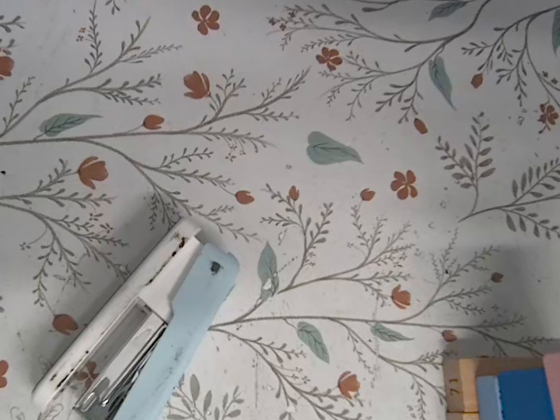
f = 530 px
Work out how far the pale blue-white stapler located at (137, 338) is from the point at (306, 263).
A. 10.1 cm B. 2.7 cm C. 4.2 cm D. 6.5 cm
A

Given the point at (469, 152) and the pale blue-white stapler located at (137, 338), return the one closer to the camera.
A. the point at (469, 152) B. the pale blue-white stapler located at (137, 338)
B

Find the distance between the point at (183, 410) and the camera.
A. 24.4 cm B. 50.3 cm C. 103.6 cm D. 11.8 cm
A

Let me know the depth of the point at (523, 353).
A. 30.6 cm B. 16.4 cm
A

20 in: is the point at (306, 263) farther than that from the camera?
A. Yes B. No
B

